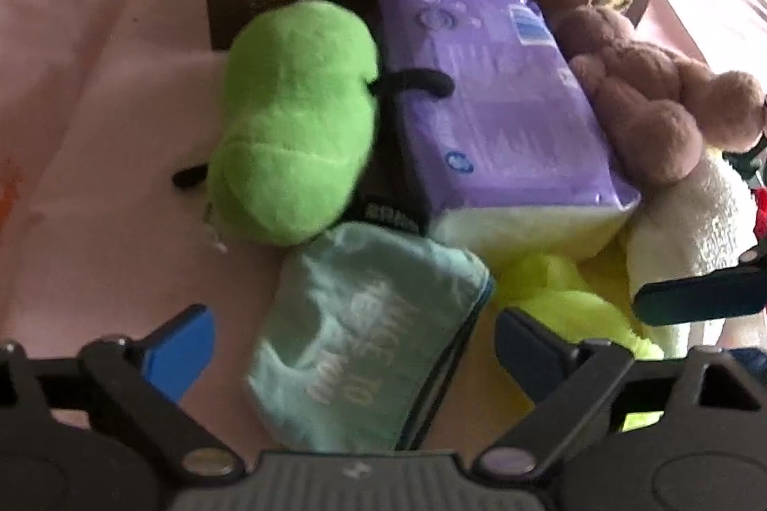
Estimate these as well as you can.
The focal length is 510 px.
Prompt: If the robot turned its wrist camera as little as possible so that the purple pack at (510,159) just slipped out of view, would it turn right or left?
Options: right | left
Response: left

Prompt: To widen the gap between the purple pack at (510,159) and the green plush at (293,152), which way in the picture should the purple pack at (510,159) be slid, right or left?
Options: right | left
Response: right

